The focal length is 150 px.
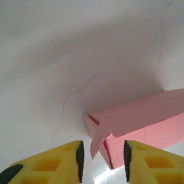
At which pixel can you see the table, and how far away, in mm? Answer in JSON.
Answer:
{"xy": [36, 57], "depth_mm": 227}

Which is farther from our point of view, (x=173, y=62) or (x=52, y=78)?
(x=173, y=62)

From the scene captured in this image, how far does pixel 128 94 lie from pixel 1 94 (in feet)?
0.639

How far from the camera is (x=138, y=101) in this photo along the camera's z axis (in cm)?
23.0

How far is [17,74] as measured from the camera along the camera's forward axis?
0.729ft

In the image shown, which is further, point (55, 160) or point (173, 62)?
point (173, 62)

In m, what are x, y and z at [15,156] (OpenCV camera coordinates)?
(-0.111, 0.093, 0.224)

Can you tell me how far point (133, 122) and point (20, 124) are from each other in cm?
16.9

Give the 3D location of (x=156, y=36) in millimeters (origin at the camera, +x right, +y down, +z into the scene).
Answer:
(117, -101, 266)

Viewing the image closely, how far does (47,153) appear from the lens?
75mm

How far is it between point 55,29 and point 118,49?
0.105m

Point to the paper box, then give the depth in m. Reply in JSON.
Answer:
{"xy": [163, 111], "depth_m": 0.143}

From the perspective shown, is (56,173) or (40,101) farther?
(40,101)

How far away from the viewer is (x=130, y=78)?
0.257 m

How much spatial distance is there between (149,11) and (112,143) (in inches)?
9.52

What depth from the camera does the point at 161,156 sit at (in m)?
0.068

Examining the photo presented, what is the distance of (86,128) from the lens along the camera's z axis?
0.244 metres

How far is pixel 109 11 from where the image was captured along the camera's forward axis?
24.7cm

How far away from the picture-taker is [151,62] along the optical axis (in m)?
0.264
